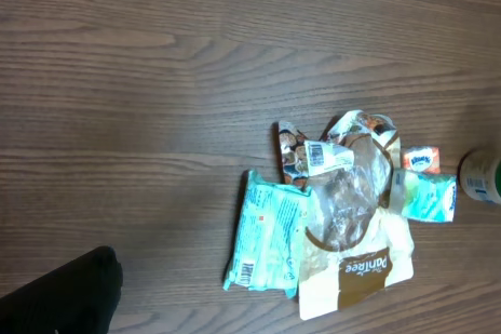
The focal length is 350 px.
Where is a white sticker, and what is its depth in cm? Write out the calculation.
Location: (330, 156)
Edge pixels: (307, 158), (352, 153)
Apparent span = sqrt((352 - 307)^2 + (158 - 153)^2) = 45 px
Real span ≈ 4.8 cm
Distance from the camera = focal length * real span / apparent span = 350 * 4.8 / 45 = 37.3 cm
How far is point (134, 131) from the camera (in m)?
0.350
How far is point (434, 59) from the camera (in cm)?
45.1
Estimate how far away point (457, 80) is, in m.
0.461
